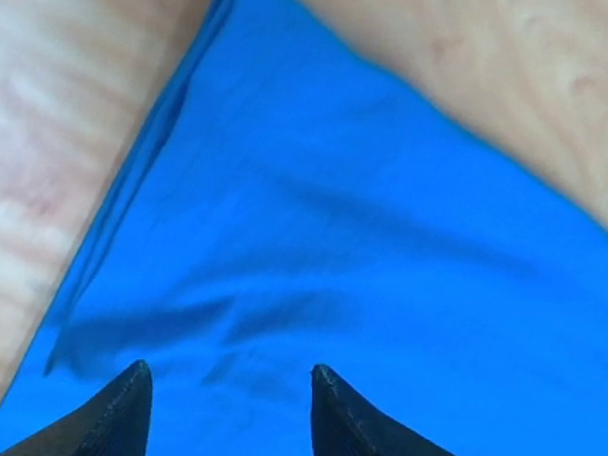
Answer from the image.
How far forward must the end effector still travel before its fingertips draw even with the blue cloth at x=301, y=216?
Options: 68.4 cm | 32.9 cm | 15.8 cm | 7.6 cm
7.6 cm

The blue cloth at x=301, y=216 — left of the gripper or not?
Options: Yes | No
No

